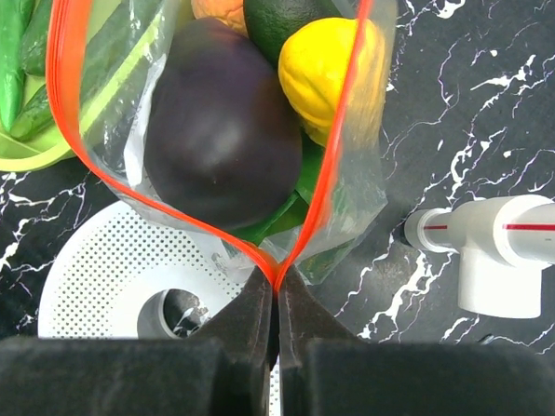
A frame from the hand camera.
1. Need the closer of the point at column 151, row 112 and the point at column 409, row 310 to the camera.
point at column 151, row 112
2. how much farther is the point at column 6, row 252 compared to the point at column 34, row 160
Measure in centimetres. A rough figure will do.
8
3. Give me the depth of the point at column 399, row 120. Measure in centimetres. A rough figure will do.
36
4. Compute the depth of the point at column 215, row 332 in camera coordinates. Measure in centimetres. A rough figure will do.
8
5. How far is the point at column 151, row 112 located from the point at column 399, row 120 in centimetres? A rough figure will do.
25
